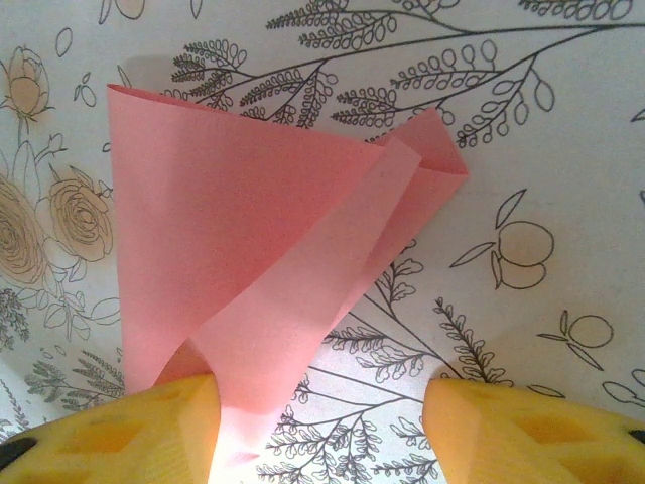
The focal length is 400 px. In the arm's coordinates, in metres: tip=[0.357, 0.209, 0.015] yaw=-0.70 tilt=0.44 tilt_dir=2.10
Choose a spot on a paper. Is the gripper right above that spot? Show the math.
Paper: at (263, 226)
Going straight down, the gripper lands at: (339, 376)
Error right in the picture ≈ -0.014 m
Error up in the picture ≈ 0.040 m
Picture right, in the arm's axes = (cos(yaw), sin(yaw)) = (cos(-0.70), sin(-0.70)) = (0.765, -0.644)
Picture up, in the arm's axes = (-sin(yaw), cos(yaw)) = (0.644, 0.765)
Move = error right * picture right + error up * picture up = -0.014 * (0.765, -0.644) + 0.040 * (0.644, 0.765) = (0.015, 0.040) m
Target = tip + move = (0.357, 0.209) + (0.015, 0.040) = (0.372, 0.249) m
Distance to move = sqrt(0.015^2 + 0.040^2) = 0.043 m
Lined up (within 0.02 m)? 0.043 >= 0.02, so no
